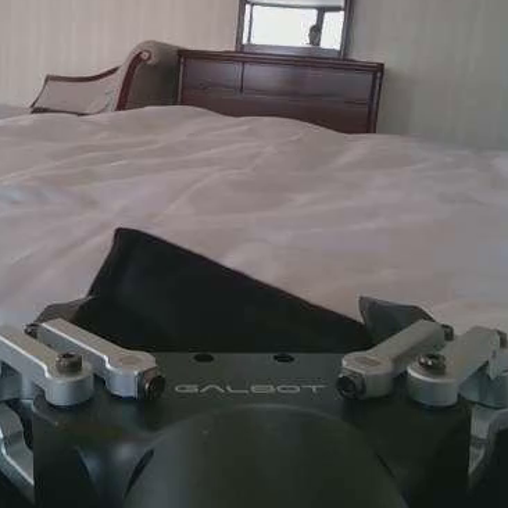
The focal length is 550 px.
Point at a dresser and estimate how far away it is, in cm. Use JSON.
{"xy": [329, 93], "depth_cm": 294.5}
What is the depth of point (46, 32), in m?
3.948
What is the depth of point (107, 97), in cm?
321.9
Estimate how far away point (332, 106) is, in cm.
294.8
